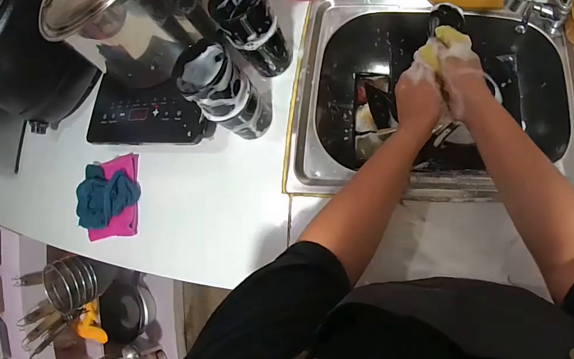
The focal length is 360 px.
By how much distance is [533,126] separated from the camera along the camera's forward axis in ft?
1.863

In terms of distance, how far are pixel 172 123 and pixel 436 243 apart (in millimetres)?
425

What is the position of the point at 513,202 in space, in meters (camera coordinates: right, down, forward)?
(0.238, 0.027, 0.326)

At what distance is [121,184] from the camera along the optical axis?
0.598 metres

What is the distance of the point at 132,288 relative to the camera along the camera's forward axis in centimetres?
134.5

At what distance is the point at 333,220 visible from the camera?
0.375 meters

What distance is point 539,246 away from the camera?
29.4 centimetres

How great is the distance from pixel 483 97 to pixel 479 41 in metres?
0.272

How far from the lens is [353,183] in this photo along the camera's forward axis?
397 mm

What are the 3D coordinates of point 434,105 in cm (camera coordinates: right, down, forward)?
(17.3, -8.9, 39.3)

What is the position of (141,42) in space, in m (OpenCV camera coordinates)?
(-0.268, -0.221, 0.556)

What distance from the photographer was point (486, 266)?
1.358 feet

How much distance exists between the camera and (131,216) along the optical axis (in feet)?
1.959

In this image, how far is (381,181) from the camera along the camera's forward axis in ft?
1.250
